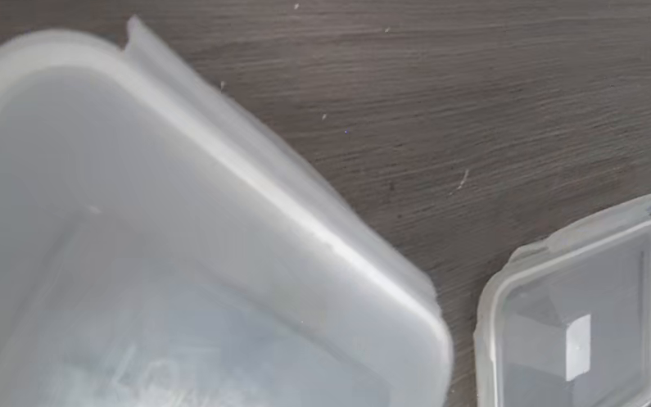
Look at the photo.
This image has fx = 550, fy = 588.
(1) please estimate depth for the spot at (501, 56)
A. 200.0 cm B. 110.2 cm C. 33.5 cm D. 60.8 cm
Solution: C. 33.5 cm
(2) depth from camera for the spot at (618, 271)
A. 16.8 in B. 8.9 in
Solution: A. 16.8 in
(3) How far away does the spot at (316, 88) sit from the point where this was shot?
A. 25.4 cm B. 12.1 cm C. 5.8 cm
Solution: A. 25.4 cm
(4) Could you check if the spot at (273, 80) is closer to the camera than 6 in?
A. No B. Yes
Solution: A. No
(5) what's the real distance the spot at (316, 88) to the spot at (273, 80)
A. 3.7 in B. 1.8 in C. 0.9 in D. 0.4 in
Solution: C. 0.9 in
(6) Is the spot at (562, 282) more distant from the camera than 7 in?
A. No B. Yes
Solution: B. Yes
